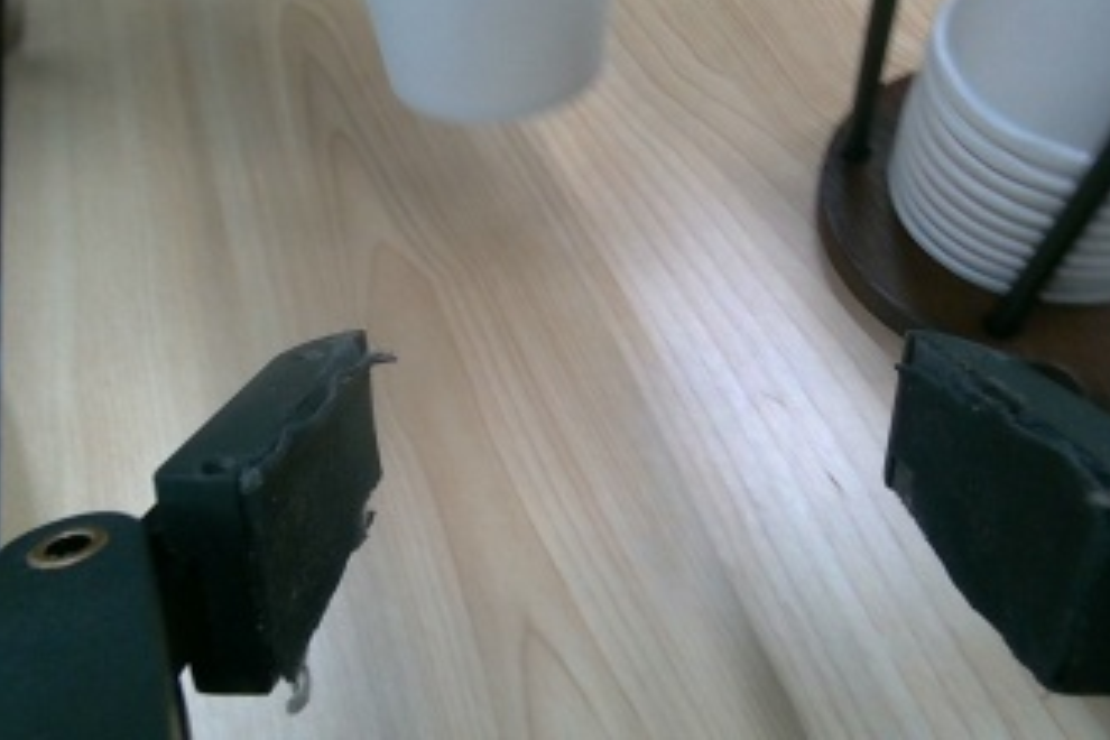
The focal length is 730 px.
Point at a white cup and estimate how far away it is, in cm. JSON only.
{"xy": [489, 1], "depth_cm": 14.6}
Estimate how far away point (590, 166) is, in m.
0.23
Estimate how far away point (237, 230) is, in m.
0.24
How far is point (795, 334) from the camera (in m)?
0.19
